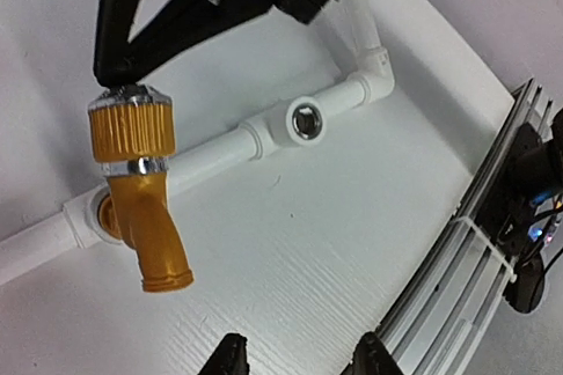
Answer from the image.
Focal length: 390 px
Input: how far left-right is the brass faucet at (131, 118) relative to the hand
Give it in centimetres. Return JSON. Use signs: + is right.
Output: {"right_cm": -6.9}
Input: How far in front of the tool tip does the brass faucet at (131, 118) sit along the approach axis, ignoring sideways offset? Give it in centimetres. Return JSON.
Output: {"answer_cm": 7.4}
